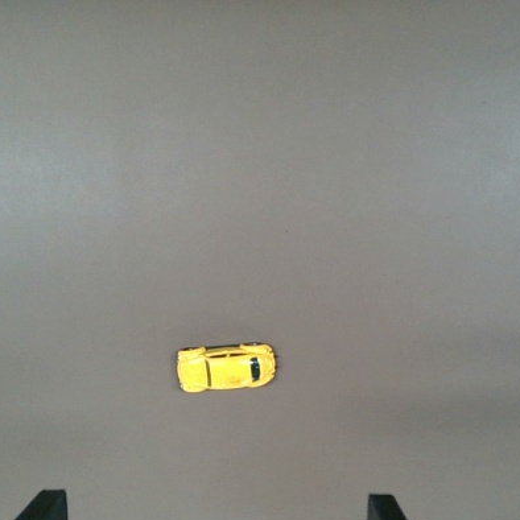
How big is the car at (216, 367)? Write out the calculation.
Physical size: about 10.4 cm
Edges: (177, 370), (274, 363)
Apparent size = sqrt((274 - 177)^2 + (370 - 363)^2) = 97 px
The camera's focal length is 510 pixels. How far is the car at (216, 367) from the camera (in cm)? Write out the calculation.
Depth = focal length * physical size / apparent size = 510 * 10.4 / 97 = 54.7 cm
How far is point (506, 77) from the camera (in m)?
0.504
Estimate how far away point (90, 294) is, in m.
0.558
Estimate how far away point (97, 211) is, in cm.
54.2
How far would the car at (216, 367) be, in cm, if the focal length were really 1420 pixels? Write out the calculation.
Depth = focal length * physical size / apparent size = 1420 * 10.4 / 97 = 152.2 cm
